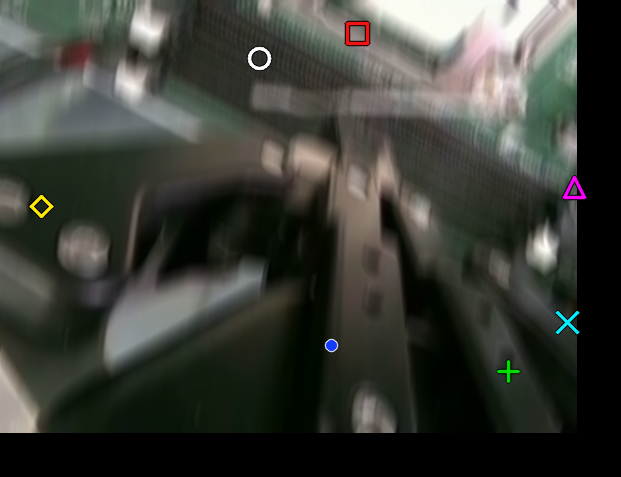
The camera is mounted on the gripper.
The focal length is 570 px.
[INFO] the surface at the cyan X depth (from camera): 11.0 cm
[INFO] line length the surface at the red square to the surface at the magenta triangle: 9.0 cm
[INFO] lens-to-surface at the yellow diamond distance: 7.6 cm
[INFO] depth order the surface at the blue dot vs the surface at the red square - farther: the surface at the red square
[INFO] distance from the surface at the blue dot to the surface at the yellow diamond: 4.2 cm
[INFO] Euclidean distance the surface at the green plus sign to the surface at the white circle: 12.5 cm
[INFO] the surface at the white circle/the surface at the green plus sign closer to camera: the surface at the green plus sign
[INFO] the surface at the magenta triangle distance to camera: 18.5 cm
